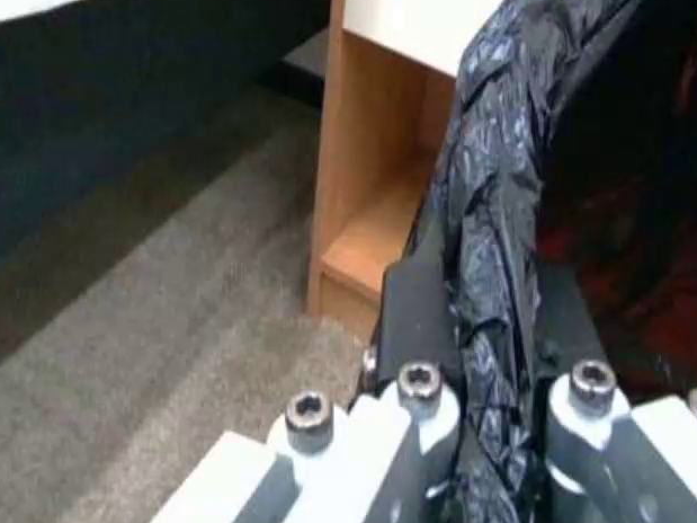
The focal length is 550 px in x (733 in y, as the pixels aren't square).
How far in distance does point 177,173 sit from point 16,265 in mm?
228

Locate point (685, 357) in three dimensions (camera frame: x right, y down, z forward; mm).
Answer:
(130, 28, 195)

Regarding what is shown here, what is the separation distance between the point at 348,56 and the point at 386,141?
0.633ft

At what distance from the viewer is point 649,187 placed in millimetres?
178

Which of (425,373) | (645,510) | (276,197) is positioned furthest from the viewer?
(276,197)

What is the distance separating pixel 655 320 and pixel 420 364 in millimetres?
143

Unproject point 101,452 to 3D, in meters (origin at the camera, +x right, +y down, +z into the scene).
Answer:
(-0.222, 0.130, 0.530)

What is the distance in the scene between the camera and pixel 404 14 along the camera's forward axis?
1.538 ft

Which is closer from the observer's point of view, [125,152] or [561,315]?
[561,315]

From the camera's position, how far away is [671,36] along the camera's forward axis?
0.144 metres

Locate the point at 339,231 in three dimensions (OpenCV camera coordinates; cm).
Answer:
(-0.8, -2.7, 66.7)

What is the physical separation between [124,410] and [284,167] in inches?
15.93

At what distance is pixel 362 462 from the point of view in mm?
81

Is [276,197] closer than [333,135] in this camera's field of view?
No

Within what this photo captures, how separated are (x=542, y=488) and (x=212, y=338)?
0.570 meters

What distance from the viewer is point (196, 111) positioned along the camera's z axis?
534 mm

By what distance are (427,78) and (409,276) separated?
2.368 feet

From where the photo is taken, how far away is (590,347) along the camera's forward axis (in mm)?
101

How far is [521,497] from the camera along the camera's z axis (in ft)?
0.298

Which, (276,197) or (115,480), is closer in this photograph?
(115,480)

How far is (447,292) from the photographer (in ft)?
0.379

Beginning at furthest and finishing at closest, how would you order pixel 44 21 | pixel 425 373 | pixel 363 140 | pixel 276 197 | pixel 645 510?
1. pixel 276 197
2. pixel 363 140
3. pixel 44 21
4. pixel 425 373
5. pixel 645 510

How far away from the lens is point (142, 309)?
650mm
